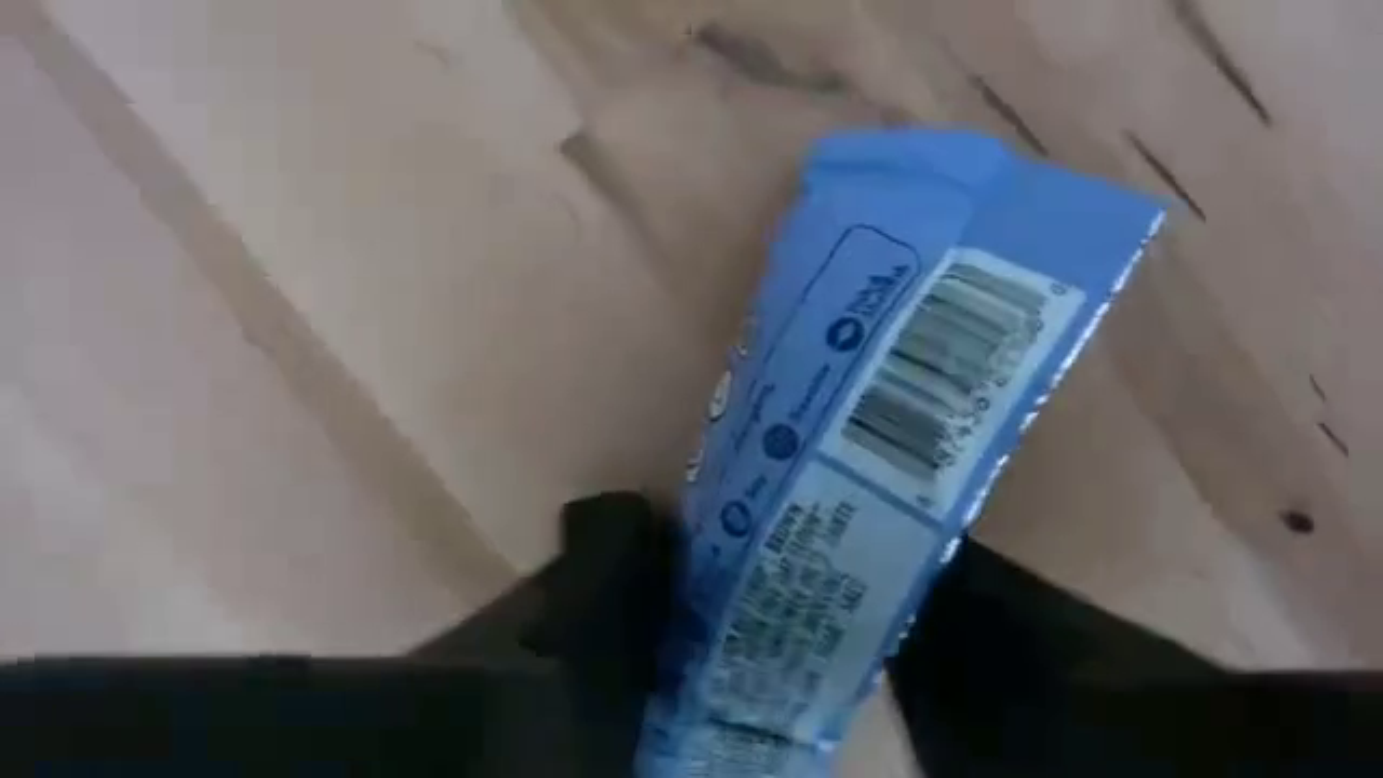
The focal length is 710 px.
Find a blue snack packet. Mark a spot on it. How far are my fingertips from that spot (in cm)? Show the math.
Where the fingertips would meet: at (763, 511), depth ≈ 10.9 cm
Blue snack packet: at (865, 457), depth ≈ 7.0 cm
Ahead = object depth - fingertip depth = 7.0 - 10.9 = -3.9 cm
Right of the fingertips ≈ 0.6 cm
Down from the fingertips ≈ -1.2 cm
Total distance = sqrt(ahead^2 + right^2 + down^2) = sqrt((-3.9)^2 + 0.6^2 + (-1.2)^2) = 4.1 cm
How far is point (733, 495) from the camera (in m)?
0.077
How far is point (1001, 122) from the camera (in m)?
0.081
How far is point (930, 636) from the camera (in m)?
0.078
